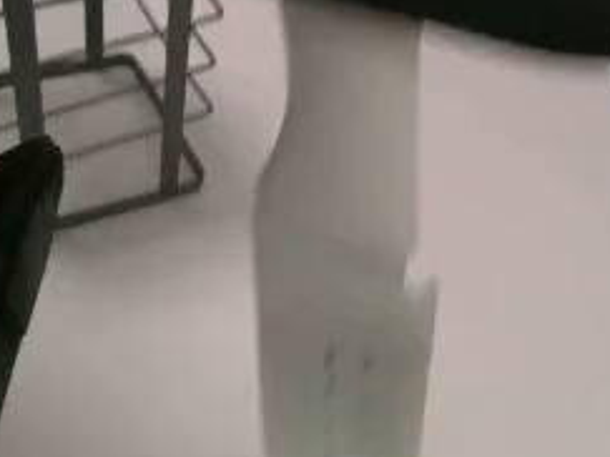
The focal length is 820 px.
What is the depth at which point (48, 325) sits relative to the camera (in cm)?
38.9

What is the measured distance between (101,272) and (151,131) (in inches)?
3.62

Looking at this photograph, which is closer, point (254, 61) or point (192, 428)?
point (192, 428)

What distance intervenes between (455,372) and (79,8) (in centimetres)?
31.4

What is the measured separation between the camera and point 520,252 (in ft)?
1.518

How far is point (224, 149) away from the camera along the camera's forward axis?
46.8cm

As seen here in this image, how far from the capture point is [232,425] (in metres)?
0.376

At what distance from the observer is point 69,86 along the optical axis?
46.9 cm

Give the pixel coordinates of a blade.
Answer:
(345, 360)

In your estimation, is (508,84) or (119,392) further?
(508,84)

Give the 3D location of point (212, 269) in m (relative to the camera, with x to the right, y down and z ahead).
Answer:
(-0.047, 0.021, 0.421)

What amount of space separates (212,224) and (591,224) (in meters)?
0.224

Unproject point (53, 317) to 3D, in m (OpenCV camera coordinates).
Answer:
(-0.118, 0.041, 0.392)

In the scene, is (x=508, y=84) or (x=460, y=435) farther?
(x=508, y=84)

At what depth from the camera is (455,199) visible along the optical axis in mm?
476

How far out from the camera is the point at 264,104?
19.38 inches

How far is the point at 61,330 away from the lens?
1.274ft

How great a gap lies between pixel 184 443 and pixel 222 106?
203 mm
